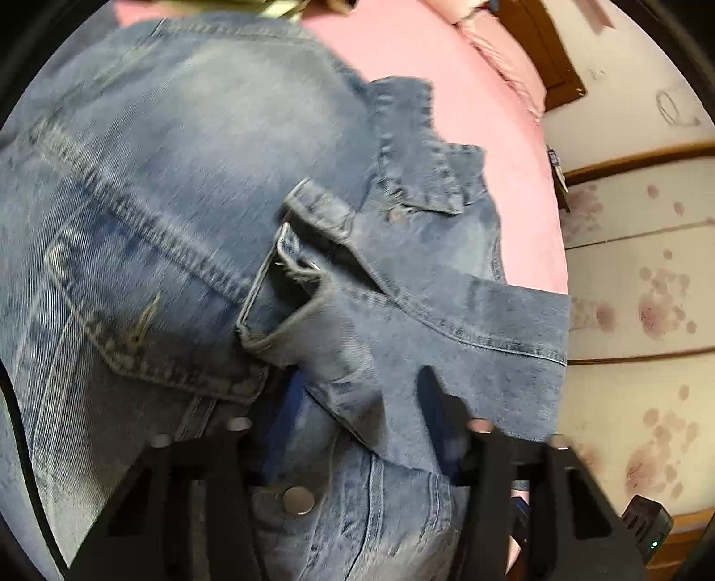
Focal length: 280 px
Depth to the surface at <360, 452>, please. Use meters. Close to 0.161 m.
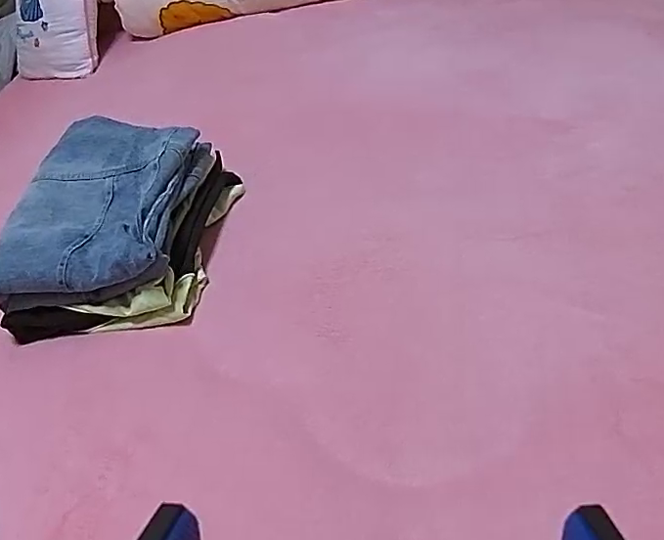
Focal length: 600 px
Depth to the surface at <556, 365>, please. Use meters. Close to 0.500 m.
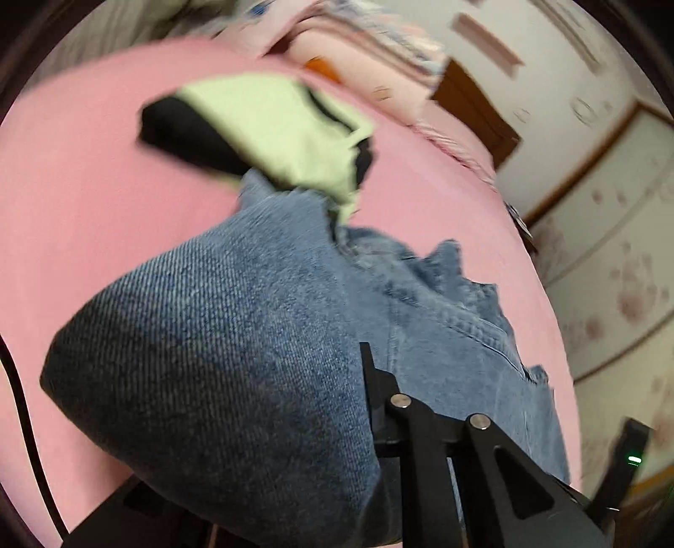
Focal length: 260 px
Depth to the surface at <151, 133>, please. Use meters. Close to 0.176 m.
